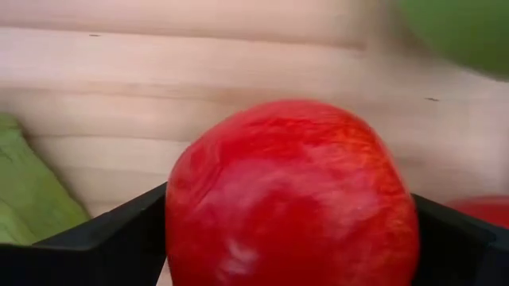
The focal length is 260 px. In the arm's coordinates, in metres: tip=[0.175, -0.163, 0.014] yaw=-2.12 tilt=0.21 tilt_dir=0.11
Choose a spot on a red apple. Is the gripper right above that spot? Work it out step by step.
Red apple: at (290, 199)
Where the gripper would land: (276, 187)
Error right in the image ≈ 0.004 m
Error up in the image ≈ 0.014 m (measured parallel to the ground, though from here the point appears below the landing spot)
Image right, in the arm's axes = (cos(yaw), sin(yaw)) = (cos(-2.12), sin(-2.12)) = (-0.522, -0.853)
Image up, in the arm's axes = (-sin(yaw), cos(yaw)) = (0.853, -0.522)
Move = error right × image right + error up × image up = 0.004 × (-0.522, -0.853) + 0.014 × (0.853, -0.522) = (0.010, -0.011) m
New position = tip + move = (0.175, -0.163) + (0.010, -0.011) = (0.185, -0.174) m
Length of the move = √(0.010² + (-0.011)²) = 0.015 m
Lined up (within 0.02 m)? 0.015 < 0.02, so yes
